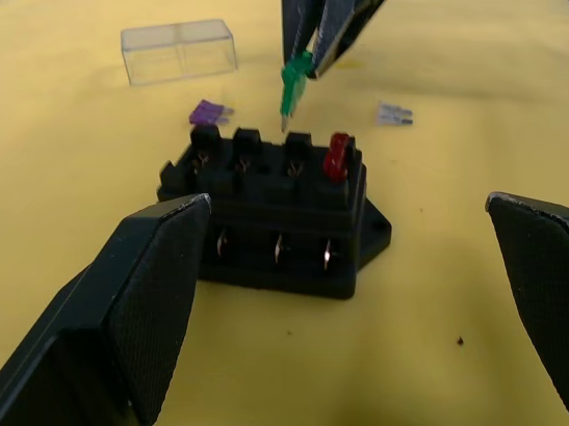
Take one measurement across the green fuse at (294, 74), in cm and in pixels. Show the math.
Actual span: about 2.0 cm
Edge pixels: (280, 115), (303, 50)
Span in pixels = sqrt((303 - 280)^2 + (115 - 50)^2) = 69 px
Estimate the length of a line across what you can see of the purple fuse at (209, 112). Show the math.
Actual span: about 2.2 cm
Edge pixels: (190, 113), (233, 111)
Span in pixels = sqrt((233 - 190)^2 + (113 - 111)^2) = 43 px
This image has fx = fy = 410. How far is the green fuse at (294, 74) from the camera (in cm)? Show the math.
Depth = focal length * actual span / span in pixels = 410 * 2.0 / 69 = 11.9 cm
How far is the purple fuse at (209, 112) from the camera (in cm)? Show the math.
Depth = focal length * actual span / span in pixels = 410 * 2.2 / 43 = 21.0 cm
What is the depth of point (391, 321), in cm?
11.7
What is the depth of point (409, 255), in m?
0.135
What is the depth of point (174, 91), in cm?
23.8
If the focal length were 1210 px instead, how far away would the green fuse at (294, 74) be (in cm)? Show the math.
Depth = focal length * actual span / span in pixels = 1210 * 2.0 / 69 = 35.1 cm
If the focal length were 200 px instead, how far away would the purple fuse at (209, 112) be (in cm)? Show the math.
Depth = focal length * actual span / span in pixels = 200 * 2.2 / 43 = 10.2 cm
